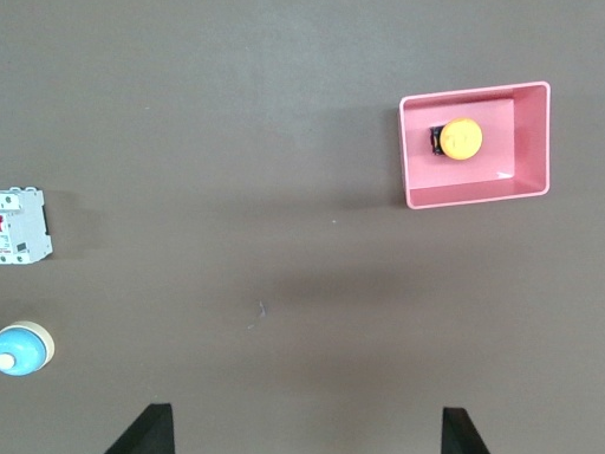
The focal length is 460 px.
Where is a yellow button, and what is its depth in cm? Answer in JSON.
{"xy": [461, 137], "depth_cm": 42.9}
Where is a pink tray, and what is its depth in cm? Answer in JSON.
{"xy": [508, 168], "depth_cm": 52.0}
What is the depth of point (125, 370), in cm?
57.6
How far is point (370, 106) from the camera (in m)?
0.500
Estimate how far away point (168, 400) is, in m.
0.589
